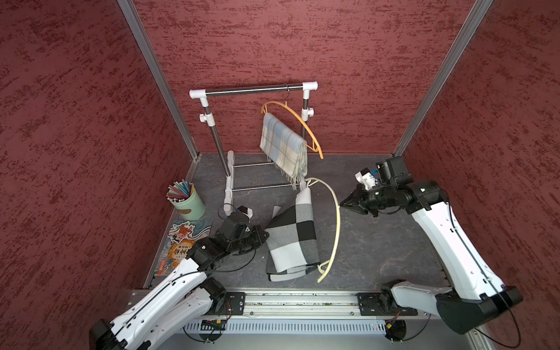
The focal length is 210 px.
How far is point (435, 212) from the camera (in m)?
0.44
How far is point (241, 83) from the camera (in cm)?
93.5
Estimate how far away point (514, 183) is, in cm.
62.8
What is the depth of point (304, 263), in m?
0.69
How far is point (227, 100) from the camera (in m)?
1.00
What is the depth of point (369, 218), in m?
0.98
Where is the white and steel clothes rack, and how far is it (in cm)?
(226, 160), 115.5 cm
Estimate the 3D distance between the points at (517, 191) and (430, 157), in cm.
40.5
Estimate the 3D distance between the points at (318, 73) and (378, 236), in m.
0.75
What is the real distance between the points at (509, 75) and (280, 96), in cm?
79.3
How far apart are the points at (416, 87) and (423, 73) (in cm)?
6.7
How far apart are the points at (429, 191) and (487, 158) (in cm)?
44.7
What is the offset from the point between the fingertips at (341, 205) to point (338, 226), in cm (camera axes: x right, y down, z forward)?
-1.8, 6.2, -2.8
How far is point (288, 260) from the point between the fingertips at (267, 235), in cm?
11.2
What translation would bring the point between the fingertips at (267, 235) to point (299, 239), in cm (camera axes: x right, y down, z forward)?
11.4, 0.2, -3.3
